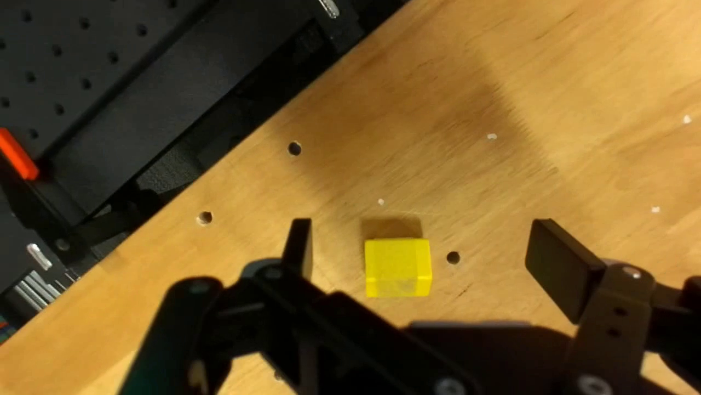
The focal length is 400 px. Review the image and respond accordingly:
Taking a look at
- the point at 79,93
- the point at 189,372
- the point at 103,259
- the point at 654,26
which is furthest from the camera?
the point at 103,259

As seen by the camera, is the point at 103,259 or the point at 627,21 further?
the point at 103,259

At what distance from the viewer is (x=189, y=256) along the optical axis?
11.40 inches

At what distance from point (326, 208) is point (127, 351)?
195 millimetres

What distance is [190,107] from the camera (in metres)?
0.27

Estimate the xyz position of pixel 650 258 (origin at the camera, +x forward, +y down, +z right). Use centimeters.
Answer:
(27.2, 3.9, 20.2)

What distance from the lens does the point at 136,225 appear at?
32.4 cm

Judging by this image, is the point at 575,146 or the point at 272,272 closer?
the point at 272,272

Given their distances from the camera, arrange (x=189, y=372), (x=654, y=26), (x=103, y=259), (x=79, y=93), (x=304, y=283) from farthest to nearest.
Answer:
(x=103, y=259) → (x=79, y=93) → (x=654, y=26) → (x=304, y=283) → (x=189, y=372)

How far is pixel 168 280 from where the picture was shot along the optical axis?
11.60 inches

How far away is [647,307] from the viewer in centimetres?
9.3

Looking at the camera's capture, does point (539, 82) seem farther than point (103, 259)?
No

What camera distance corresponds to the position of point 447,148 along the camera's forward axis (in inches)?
10.32

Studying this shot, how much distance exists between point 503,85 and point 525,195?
0.07 meters

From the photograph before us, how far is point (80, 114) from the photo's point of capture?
263mm

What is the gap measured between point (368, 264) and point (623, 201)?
6.84 inches

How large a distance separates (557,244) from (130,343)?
31.0 cm

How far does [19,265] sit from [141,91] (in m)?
0.16

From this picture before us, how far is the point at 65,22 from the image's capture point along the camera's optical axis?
25.1 cm

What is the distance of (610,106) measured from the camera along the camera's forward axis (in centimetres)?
25.1

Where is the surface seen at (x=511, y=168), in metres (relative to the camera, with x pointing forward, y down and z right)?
(0.263, -0.020, 0.104)

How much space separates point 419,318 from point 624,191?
161 millimetres

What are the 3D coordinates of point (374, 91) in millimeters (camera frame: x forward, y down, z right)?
(256, -69, 14)
